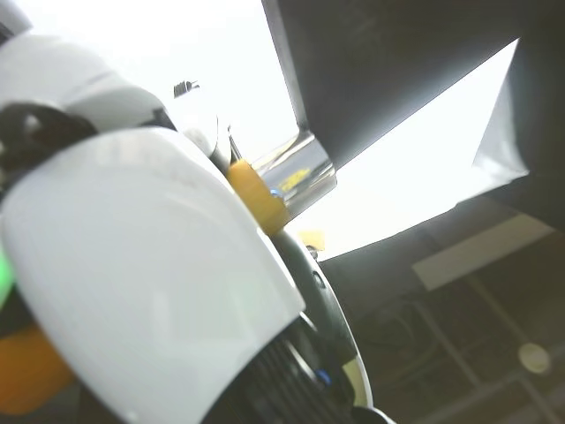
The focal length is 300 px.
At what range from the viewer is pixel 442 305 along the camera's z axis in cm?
194.2

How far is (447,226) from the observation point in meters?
1.89

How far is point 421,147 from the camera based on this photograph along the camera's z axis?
0.51 m

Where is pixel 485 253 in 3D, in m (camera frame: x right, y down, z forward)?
(1.168, 0.093, 1.745)

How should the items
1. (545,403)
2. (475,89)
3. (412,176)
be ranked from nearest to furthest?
1. (475,89)
2. (412,176)
3. (545,403)

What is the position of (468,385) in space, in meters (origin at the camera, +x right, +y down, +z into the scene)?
(1.053, 0.892, 1.718)

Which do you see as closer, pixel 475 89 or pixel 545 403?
pixel 475 89

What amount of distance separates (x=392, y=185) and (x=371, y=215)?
80mm

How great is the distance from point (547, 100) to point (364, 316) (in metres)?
1.70

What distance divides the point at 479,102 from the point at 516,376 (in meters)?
1.88

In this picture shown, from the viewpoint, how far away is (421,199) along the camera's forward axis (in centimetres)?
62.0

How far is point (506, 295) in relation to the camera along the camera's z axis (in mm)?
1869

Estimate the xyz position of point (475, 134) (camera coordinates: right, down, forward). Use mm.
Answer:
(323, -184, 509)

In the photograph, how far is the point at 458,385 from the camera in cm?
173.6

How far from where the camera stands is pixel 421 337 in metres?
1.94

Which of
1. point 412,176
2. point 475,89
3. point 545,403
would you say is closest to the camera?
point 475,89

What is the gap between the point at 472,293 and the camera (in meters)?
1.95

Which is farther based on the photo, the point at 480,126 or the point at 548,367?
the point at 548,367

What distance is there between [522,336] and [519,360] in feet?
0.50

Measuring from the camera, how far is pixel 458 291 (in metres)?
1.98

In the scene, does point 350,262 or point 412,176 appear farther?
point 350,262

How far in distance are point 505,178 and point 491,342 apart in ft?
5.35

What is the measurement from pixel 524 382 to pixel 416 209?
1711 millimetres
